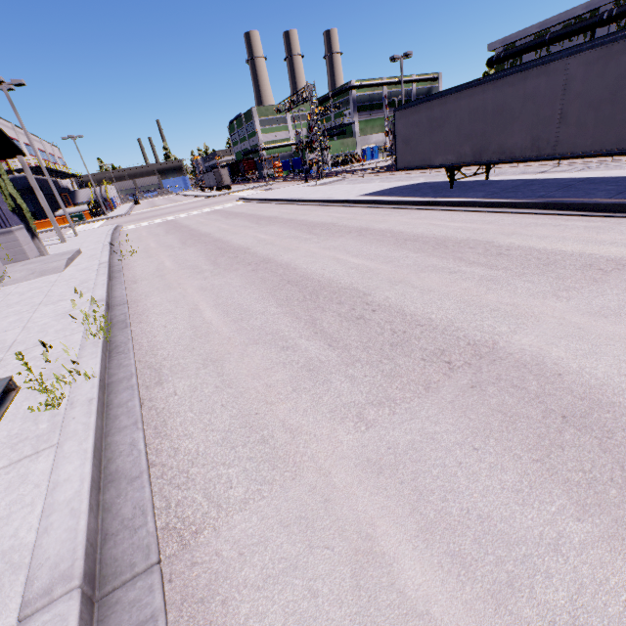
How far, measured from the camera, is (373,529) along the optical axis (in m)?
2.25

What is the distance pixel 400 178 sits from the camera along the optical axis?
2322 centimetres

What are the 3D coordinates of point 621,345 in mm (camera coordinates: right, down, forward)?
(3468, 368, 3518)

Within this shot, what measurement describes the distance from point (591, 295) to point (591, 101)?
7746 millimetres

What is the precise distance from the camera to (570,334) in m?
3.86

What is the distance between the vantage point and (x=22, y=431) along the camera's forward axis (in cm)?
352

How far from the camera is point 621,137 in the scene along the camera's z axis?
27.2 ft

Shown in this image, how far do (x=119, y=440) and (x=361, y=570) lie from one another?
2.80 metres

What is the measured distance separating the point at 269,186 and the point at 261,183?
31.8 ft

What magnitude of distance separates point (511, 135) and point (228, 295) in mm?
11003

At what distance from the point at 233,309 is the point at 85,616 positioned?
486 centimetres

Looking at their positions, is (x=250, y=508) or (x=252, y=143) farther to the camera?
(x=252, y=143)

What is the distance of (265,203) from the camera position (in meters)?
24.4

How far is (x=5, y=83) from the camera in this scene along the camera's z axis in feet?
65.5

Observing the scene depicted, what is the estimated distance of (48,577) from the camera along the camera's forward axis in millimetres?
2055

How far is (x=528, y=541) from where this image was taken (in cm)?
203

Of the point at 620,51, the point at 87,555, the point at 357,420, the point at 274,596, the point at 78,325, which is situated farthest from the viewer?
the point at 620,51

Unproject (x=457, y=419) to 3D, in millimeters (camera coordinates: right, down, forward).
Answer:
(1382, 1017, 2998)

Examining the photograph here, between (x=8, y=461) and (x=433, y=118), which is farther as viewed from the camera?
(x=433, y=118)

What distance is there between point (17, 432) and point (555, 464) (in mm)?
5338

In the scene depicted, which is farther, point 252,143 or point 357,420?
point 252,143

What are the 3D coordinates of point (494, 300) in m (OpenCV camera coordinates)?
(2.84, -0.19, 4.90)

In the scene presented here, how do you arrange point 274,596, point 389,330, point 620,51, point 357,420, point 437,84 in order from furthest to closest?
point 437,84
point 620,51
point 389,330
point 357,420
point 274,596
